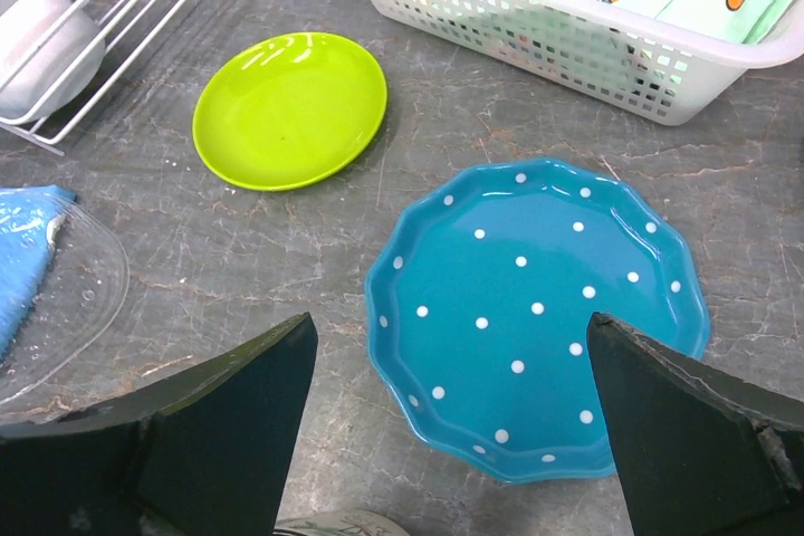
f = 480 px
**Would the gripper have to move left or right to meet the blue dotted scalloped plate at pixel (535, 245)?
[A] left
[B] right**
B

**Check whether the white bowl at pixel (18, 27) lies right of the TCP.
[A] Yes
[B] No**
B

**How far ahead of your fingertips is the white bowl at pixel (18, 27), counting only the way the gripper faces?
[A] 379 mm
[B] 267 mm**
B

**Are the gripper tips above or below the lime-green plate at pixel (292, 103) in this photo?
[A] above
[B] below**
B

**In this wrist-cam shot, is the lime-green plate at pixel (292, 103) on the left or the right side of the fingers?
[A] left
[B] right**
A

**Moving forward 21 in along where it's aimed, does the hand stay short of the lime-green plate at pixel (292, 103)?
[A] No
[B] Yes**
A

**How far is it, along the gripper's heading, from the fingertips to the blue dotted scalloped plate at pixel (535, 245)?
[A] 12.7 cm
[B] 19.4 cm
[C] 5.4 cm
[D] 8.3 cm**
A

